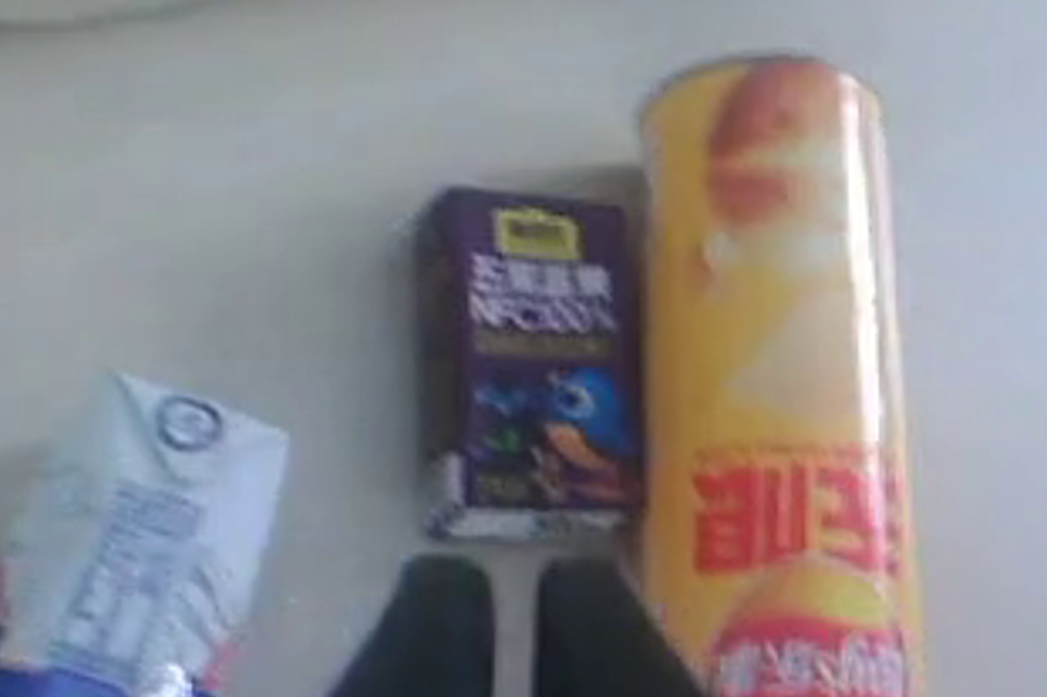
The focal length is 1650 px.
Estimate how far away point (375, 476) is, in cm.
41.4
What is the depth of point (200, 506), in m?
0.343
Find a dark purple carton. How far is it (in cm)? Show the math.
Location: (526, 277)
Edge pixels: (525, 198), (536, 537)
Size in pixels = √((536 − 525)² + (537 − 198)²) = 339 px
Actual size ≈ 8.6 cm
Depth = focal length × actual size / size in pixels = 1650 × 8.6 / 339 = 41.9 cm
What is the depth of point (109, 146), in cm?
42.2
